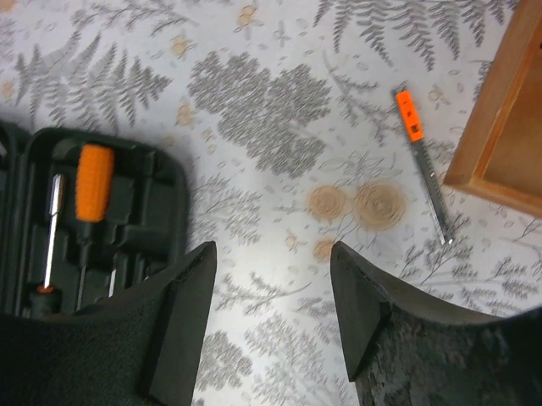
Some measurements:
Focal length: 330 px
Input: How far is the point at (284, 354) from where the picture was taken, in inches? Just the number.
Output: 11
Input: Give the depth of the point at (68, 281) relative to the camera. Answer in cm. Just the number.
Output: 29
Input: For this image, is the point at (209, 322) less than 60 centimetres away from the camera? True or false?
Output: True.
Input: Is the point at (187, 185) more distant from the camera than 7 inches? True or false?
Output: True.
